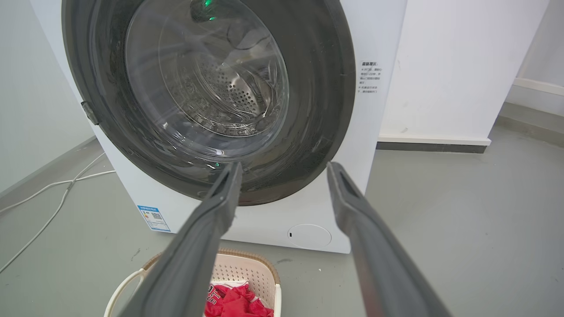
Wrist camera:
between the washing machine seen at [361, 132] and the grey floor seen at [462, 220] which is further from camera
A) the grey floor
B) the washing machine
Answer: A
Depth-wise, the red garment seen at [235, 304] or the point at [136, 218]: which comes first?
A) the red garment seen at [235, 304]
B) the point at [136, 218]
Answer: A
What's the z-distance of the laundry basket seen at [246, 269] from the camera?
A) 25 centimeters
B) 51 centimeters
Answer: B
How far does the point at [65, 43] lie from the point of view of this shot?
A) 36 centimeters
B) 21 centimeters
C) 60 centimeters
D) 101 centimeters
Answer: A
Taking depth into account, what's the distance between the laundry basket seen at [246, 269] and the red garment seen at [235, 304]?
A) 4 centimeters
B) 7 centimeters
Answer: B
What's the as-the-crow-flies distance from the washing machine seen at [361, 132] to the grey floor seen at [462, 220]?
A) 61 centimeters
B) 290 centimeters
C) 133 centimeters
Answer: A
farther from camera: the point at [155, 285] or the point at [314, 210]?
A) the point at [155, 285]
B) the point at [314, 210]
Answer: B
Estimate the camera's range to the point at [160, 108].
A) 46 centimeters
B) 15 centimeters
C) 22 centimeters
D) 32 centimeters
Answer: A
